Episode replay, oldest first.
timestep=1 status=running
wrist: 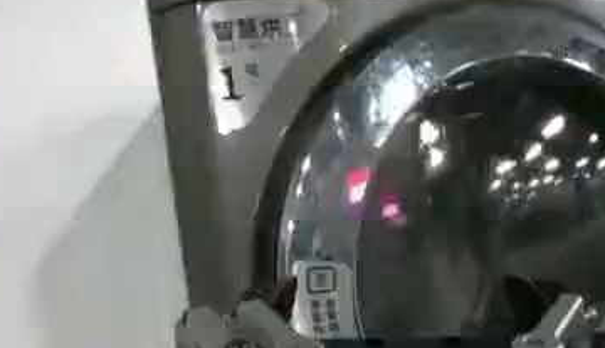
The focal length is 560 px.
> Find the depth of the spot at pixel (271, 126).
Approximately 21.1 in.
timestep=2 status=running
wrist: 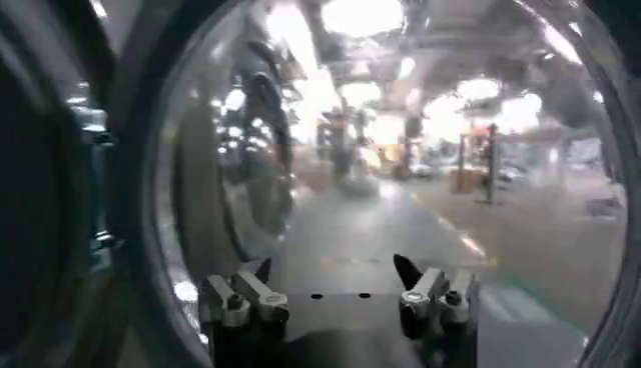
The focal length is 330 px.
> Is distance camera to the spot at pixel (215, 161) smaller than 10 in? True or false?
False.
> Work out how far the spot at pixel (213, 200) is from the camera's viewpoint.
Approximately 22.6 in.
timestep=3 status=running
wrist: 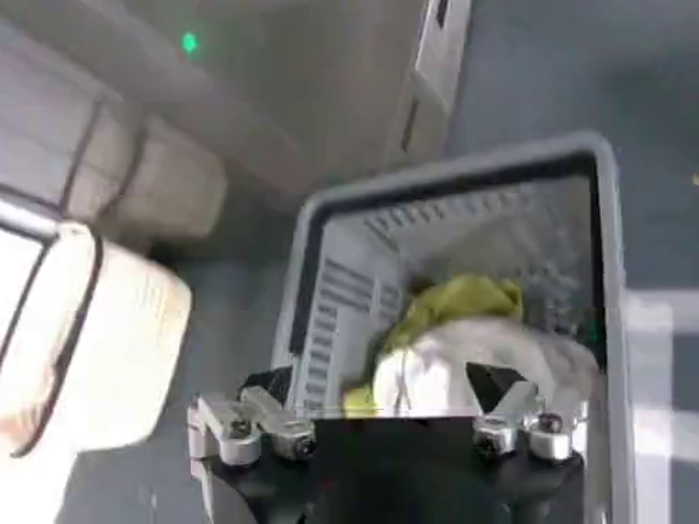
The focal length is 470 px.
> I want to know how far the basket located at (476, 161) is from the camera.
Approximately 12.8 in.
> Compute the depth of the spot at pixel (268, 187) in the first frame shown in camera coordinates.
Approximately 20.6 in.
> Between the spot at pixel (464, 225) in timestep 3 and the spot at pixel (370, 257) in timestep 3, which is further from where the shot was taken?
The spot at pixel (370, 257) in timestep 3.
